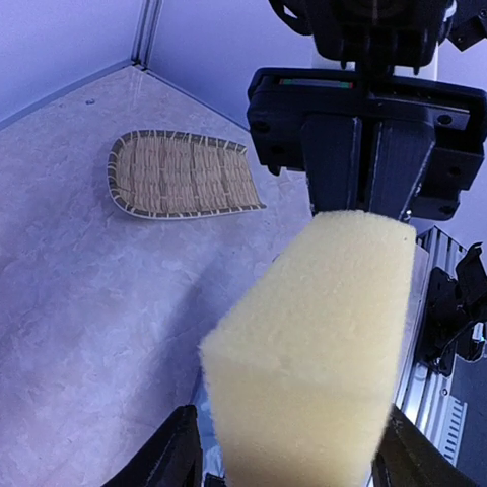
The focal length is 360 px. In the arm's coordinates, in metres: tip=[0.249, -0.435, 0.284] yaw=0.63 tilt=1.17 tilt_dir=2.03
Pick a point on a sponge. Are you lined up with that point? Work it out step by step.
Sponge: at (337, 329)
Going straight down, the gripper lands at: (181, 464)
Offset right in the picture: about -0.011 m (measured in the arm's xy plane; from this camera angle, the point appears right of the landing spot)
Offset up in the picture: about 0.005 m
Picture right, in the arm's axes = (cos(yaw), sin(yaw)) = (cos(0.63), sin(0.63)) = (0.808, 0.589)
Picture up, in the arm's axes = (-sin(yaw), cos(yaw)) = (-0.589, 0.808)
Move = offset right * picture right + offset up * picture up = -0.011 * (0.808, 0.589) + 0.005 * (-0.589, 0.808) = (-0.012, -0.002) m
Goal = tip + move = (0.249, -0.435) + (-0.012, -0.002) = (0.237, -0.437) m
Distance to move = sqrt((-0.012)^2 + (-0.002)^2) = 0.012 m
Lined up (within 0.02 m)? 0.012 < 0.02, so yes
